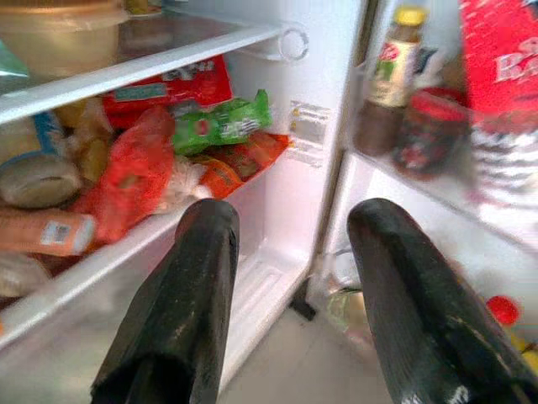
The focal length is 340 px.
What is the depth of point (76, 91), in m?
0.303
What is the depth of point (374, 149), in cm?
47.3
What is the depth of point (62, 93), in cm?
29.6
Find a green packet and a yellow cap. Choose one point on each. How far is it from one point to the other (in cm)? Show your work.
Green packet: pixel (223, 121), depth ≈ 50.9 cm
Yellow cap: pixel (410, 15), depth ≈ 37.4 cm
Offset in the image plane ≈ 24.1 cm
Depth offset = 50.9 - 37.4 = 13.5 cm
Distance = √(offset in the image plane² + depth offset²) = √(24.1² + 13.5²) = 27.6 cm
